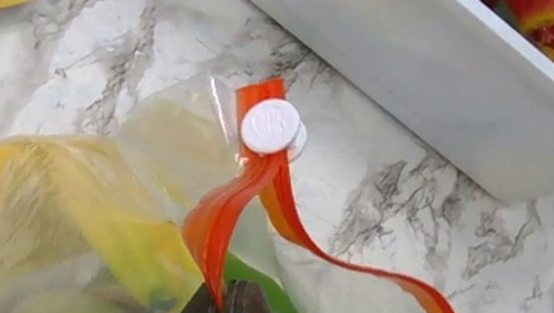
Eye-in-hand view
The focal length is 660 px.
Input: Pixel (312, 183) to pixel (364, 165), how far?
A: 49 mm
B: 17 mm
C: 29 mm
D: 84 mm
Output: A
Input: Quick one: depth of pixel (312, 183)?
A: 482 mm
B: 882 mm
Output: A
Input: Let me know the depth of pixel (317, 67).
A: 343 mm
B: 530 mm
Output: B
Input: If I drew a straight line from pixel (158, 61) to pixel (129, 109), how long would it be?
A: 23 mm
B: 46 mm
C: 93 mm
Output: B
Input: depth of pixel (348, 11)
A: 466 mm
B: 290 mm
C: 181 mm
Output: A
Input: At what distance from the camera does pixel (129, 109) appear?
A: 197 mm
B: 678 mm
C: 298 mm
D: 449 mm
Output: D
